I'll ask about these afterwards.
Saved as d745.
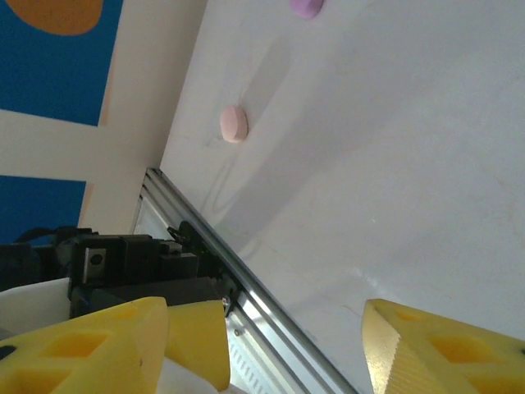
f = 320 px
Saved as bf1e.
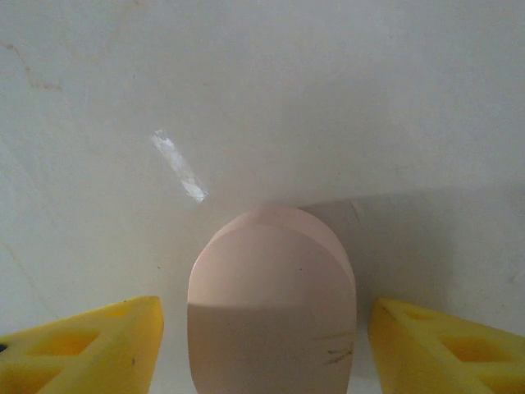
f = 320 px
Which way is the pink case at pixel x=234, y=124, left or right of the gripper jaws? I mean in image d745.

Left, no doubt.

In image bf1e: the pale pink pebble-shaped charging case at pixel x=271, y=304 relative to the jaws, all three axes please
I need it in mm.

The move is 1 mm right, 13 mm up and 10 mm back.

